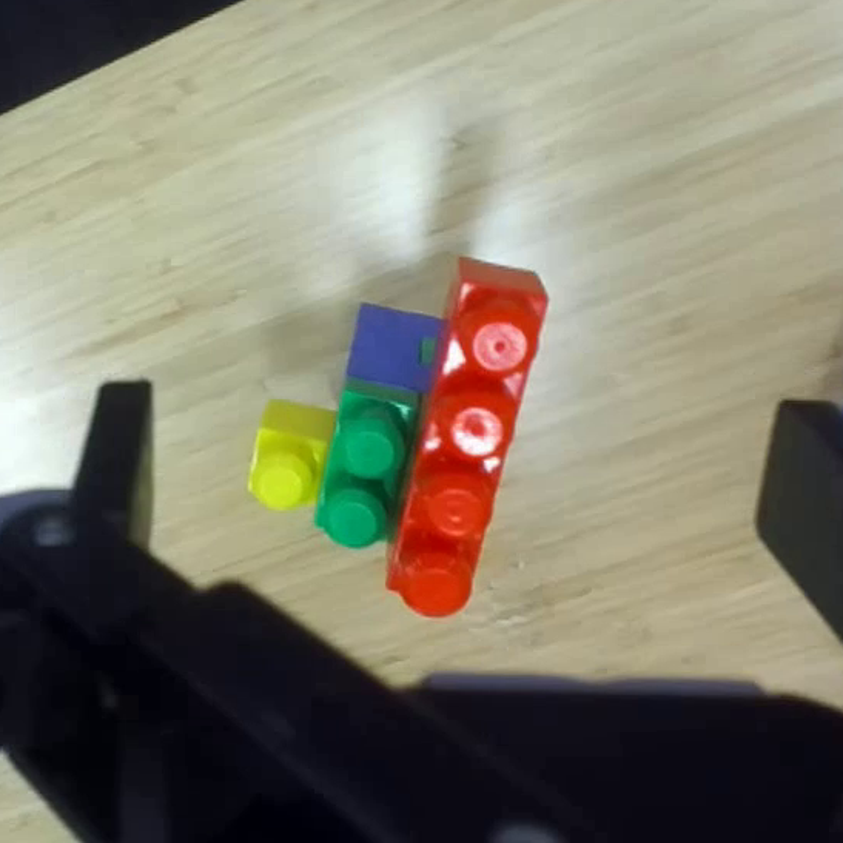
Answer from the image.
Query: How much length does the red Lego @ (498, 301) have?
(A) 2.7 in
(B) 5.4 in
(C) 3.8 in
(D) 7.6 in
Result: (B)
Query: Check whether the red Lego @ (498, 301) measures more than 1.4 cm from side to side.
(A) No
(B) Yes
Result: (B)
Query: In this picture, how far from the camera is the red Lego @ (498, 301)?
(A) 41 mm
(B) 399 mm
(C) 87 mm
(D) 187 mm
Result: (B)
